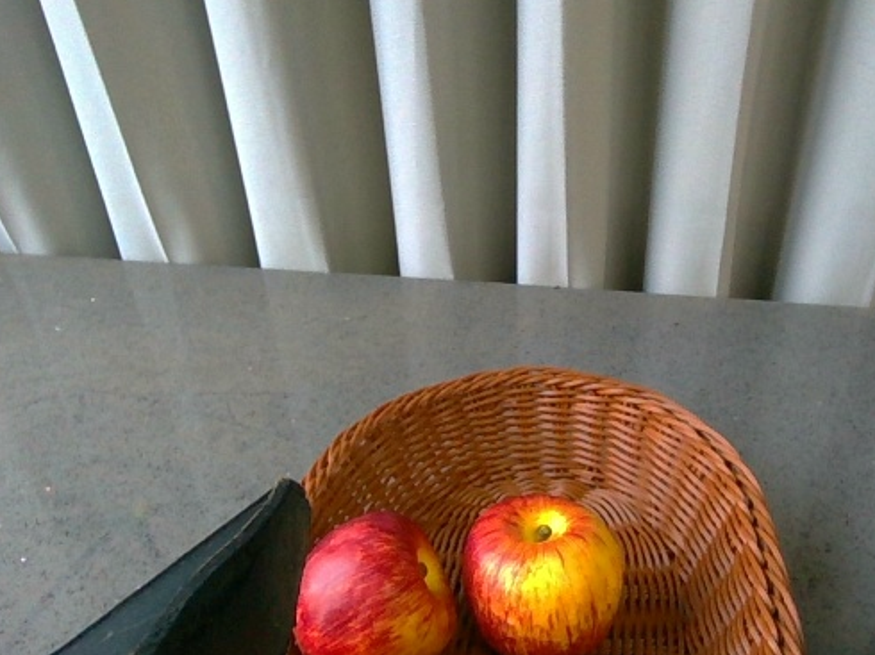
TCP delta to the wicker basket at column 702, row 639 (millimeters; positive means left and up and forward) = -72, -204, +138
